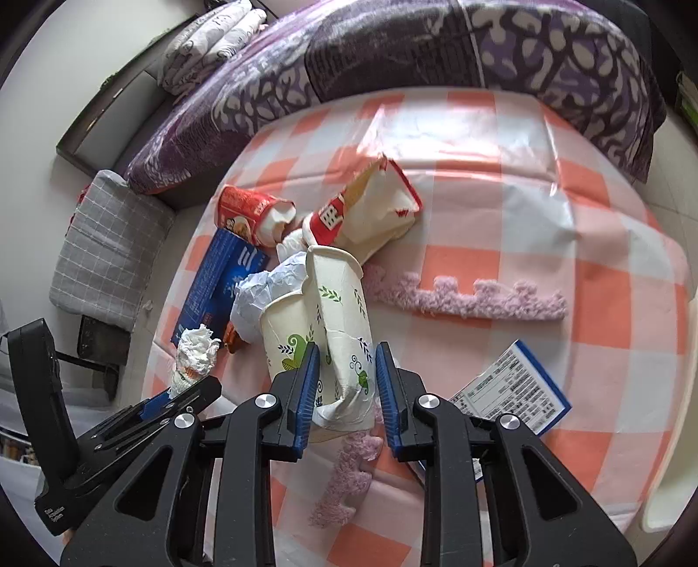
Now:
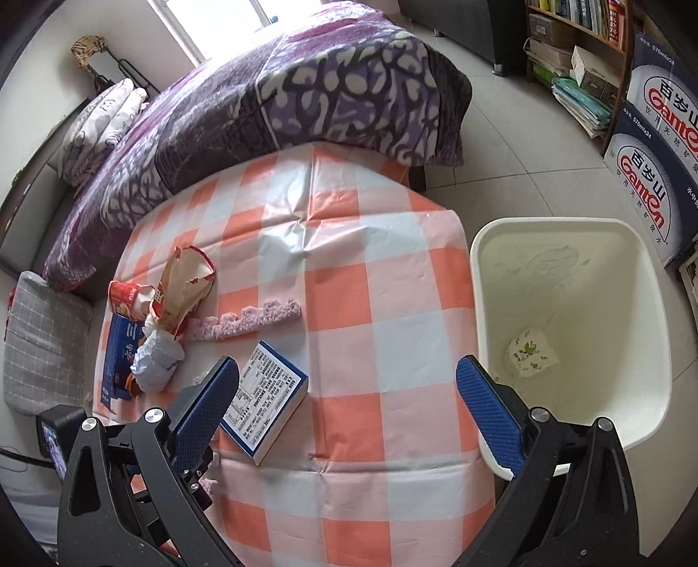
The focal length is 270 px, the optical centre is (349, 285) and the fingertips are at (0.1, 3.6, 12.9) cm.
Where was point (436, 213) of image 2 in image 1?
[670, 241]
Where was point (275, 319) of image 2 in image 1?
[537, 315]
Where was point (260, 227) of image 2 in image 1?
[499, 173]
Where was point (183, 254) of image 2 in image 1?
[386, 171]
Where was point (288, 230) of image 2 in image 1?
[545, 193]
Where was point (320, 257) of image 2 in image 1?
[592, 246]
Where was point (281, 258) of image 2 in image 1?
[542, 227]
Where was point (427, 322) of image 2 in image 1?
[667, 363]
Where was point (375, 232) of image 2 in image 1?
[637, 239]
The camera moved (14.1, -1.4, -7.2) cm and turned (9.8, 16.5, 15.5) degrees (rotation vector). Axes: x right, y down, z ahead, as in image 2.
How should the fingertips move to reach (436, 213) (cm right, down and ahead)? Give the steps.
Match in image 1: (670, 241)
Lens distortion: too large to triangulate
Depth by eye ≈ 25.5 cm
Right of the camera ≈ 8.8 cm
Down from the camera ≈ -7.3 cm
Offset = (right, down, depth) - fingertips = (8.8, -7.3, 25.5) - (0.1, 3.6, 12.9) = (8.7, -10.9, 12.6) cm
Between the fingers? no
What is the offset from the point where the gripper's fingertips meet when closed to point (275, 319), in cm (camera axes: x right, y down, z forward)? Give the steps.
Match in image 1: (537, 315)
Lens distortion: too large to triangulate
Depth by eye ≈ 22.8 cm
Right of the camera ≈ -6.5 cm
Down from the camera ≈ 3.0 cm
Offset = (right, down, depth) - fingertips = (-6.5, 3.0, 22.8) - (0.1, 3.6, 12.9) = (-6.6, -0.6, 9.9) cm
Between the fingers? no
